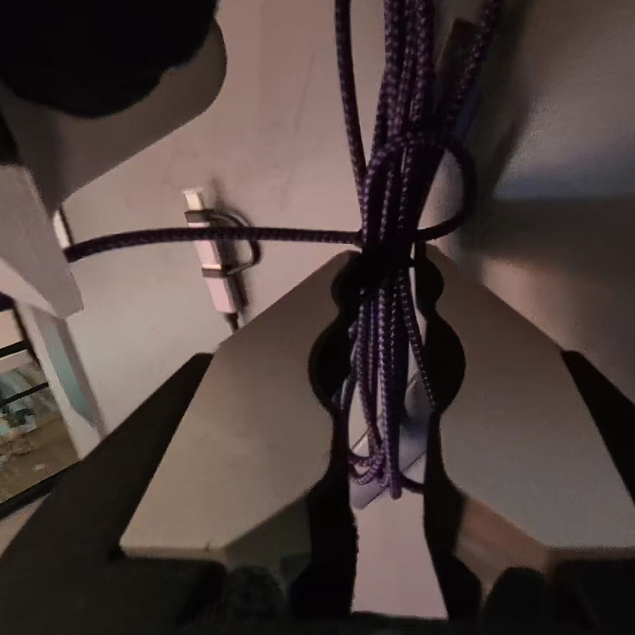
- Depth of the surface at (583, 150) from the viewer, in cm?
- 11.0 centimetres.
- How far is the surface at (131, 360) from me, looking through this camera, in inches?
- 16.6 inches.
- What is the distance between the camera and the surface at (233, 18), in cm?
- 18.3 centimetres.
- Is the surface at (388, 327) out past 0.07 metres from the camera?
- Yes.
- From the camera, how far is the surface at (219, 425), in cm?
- 8.4 centimetres.
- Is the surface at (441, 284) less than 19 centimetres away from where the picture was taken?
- Yes.
